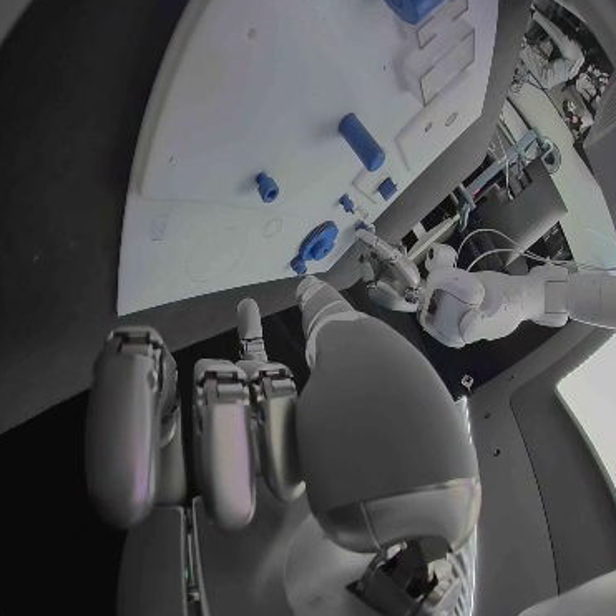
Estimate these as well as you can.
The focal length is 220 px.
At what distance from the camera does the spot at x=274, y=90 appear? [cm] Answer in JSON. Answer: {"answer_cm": 9.8}
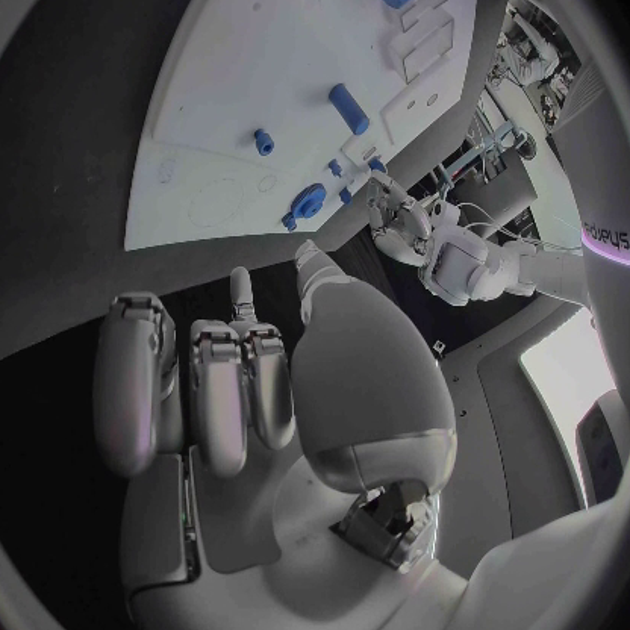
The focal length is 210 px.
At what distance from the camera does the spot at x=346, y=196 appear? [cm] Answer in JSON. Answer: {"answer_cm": 34.3}
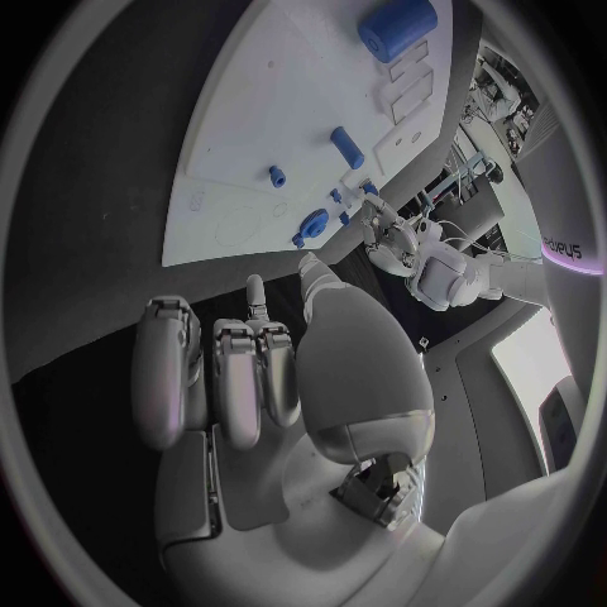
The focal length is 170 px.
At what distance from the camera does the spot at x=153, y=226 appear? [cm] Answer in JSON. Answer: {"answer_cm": 12.2}
